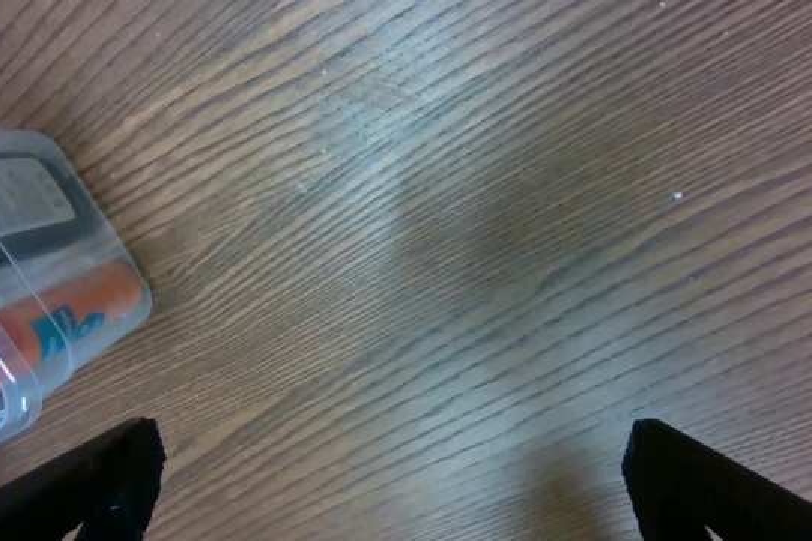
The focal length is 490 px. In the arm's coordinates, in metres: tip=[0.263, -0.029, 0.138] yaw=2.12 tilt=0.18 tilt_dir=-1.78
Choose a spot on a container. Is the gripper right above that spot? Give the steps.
Container: pixel (32, 293)
Going straight down, the gripper lands at: (428, 249)
Error right in the picture ≈ -0.155 m
Error up in the picture ≈ -0.007 m
Picture right, in the arm's axes = (cos(yaw), sin(yaw)) = (cos(2.12), sin(2.12)) = (-0.522, 0.853)
Picture up, in the arm's axes = (-sin(yaw), cos(yaw)) = (-0.853, -0.522)
Move = error right × picture right + error up × picture up = -0.155 × (-0.522, 0.853) + (-0.007) × (-0.853, -0.522) = (0.087, -0.129) m
Target = tip + move = (0.263, -0.029) + (0.087, -0.129) = (0.350, -0.158) m
Distance to move = √(0.087² + (-0.129)²) = 0.156 m
Lined up (within 0.02 m)? 0.156 ≥ 0.02, so no
